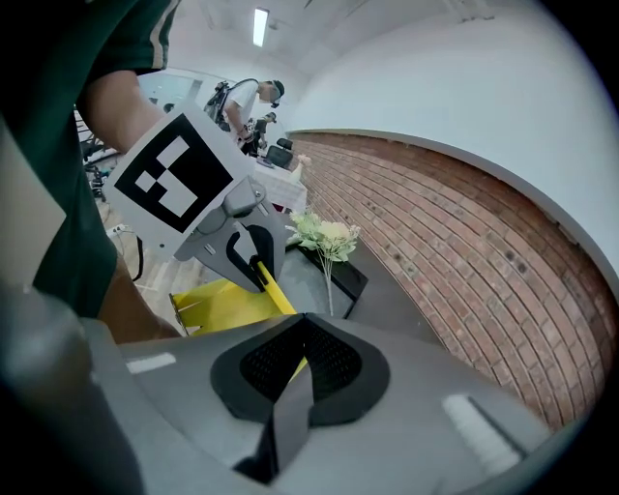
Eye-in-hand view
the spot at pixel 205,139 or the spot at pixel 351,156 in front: spot at pixel 205,139
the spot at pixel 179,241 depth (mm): 78
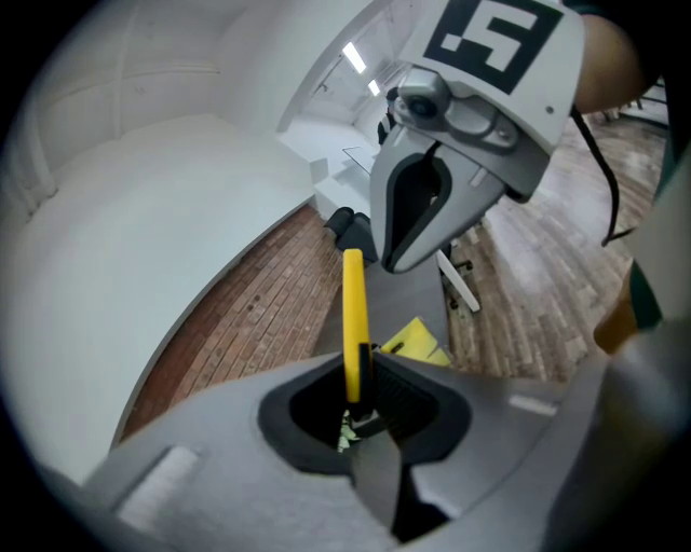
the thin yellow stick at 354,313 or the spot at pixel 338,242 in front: thin yellow stick at 354,313
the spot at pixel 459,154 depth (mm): 79
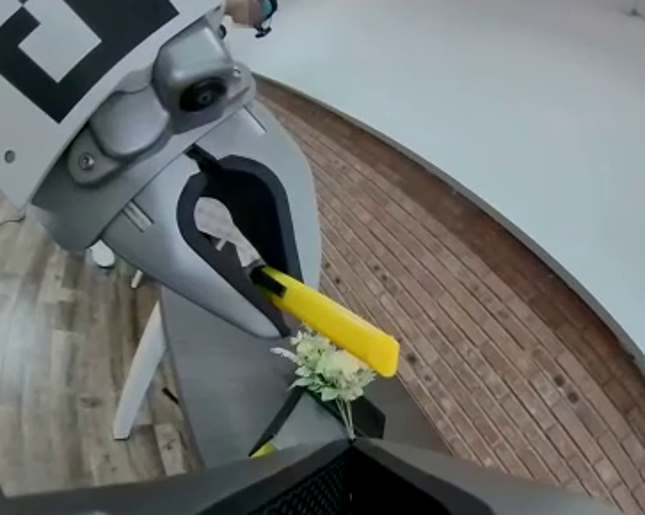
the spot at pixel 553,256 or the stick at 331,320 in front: stick at 331,320
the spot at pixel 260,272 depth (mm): 151
